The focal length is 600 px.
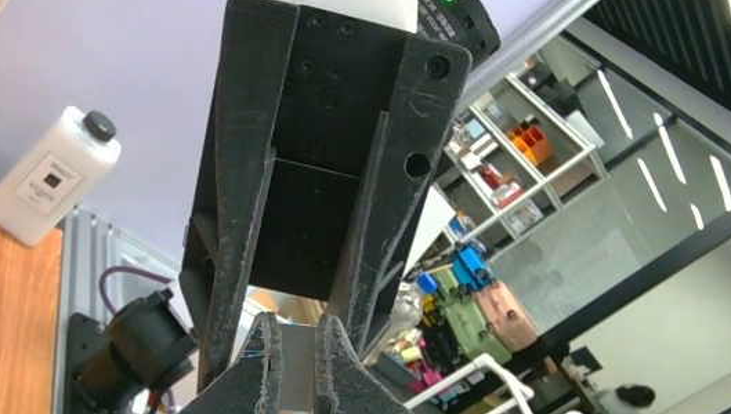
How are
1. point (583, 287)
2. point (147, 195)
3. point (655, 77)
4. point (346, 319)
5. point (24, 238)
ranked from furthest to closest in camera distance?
point (655, 77) > point (583, 287) > point (147, 195) > point (24, 238) > point (346, 319)

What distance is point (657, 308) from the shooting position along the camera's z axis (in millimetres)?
3977

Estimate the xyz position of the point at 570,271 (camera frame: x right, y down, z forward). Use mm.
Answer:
(1378, 447, 4204)

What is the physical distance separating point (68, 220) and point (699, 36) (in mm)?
4219

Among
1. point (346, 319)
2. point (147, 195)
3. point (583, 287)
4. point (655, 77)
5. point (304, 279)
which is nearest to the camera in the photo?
point (346, 319)

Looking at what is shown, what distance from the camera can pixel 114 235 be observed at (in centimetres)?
83.6

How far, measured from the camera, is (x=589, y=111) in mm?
4606

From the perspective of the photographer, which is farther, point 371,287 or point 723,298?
point 723,298

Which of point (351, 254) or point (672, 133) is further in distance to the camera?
point (672, 133)

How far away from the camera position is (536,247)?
434.6 centimetres

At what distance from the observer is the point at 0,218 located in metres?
0.646

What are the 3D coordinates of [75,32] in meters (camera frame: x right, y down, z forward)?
(-0.339, -0.204, 0.680)

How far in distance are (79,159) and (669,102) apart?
444.2cm

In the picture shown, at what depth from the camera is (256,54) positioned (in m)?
0.185

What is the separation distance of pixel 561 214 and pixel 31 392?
165.59 inches

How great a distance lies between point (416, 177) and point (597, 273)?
4.255m

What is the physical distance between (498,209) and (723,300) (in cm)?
149.7

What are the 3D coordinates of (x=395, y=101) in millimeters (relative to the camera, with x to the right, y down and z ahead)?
(9, -33, 192)

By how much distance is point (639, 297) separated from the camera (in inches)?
157.89

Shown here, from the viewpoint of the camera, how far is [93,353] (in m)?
0.584

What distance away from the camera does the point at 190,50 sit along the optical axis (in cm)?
74.6

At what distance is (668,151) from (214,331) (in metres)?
4.650

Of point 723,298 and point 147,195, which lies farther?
point 723,298
